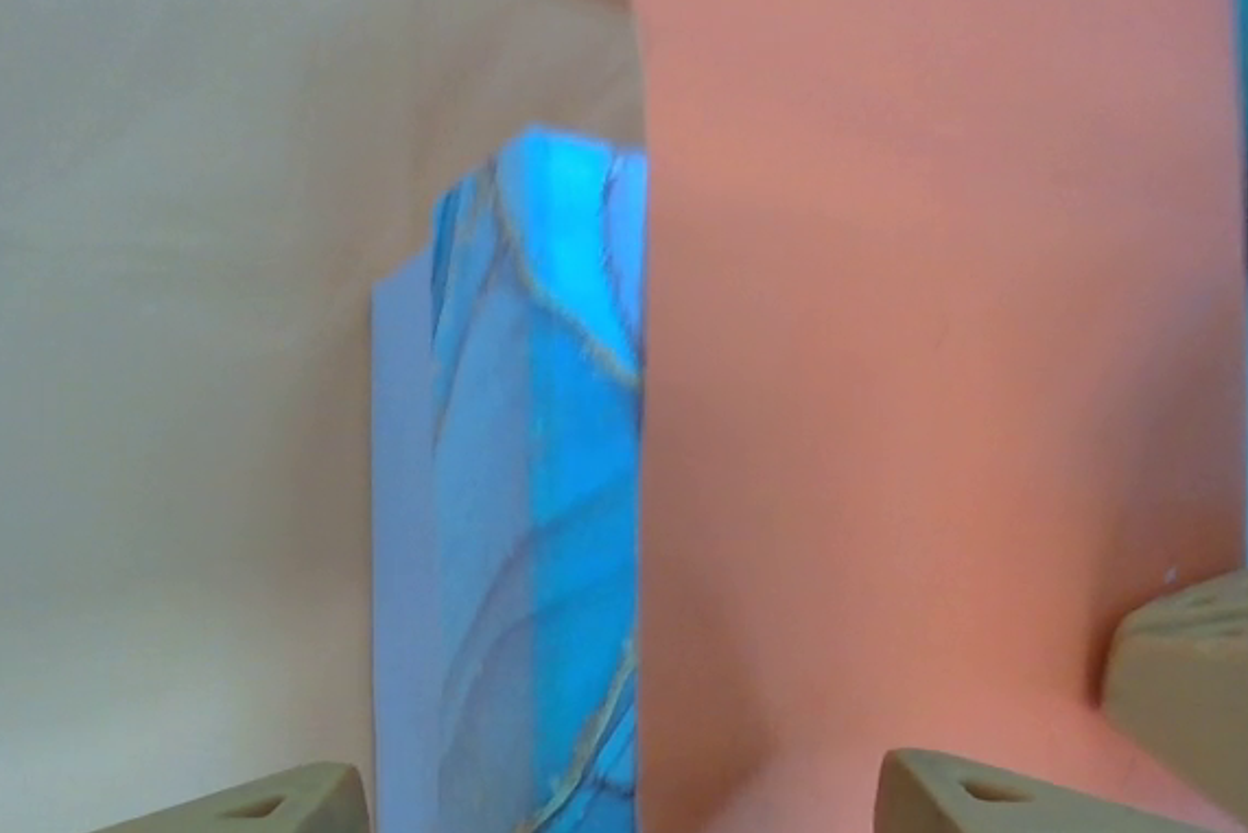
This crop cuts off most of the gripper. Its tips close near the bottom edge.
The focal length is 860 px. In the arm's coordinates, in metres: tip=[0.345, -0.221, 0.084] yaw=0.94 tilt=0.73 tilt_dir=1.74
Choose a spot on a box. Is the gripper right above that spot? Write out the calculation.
Box: pixel (508, 619)
Where the gripper would land: (614, 793)
Error right in the image: about -0.012 m
Error up in the image: about 0.020 m
Image right, in the arm's axes = (cos(yaw), sin(yaw)) = (cos(0.94), sin(0.94)) = (0.590, 0.808)
Image up, in the arm's axes = (-sin(yaw), cos(yaw)) = (-0.808, 0.590)
Move = error right * image right + error up * image up = -0.012 * (0.590, 0.808) + 0.020 * (-0.808, 0.590) = (-0.023, 0.002) m
Target = tip + move = (0.345, -0.221) + (-0.023, 0.002) = (0.322, -0.219) m
Distance to move = sqrt((-0.023)^2 + 0.002^2) = 0.023 m
Lined up (within 0.02 m)? 0.023 >= 0.02, so no
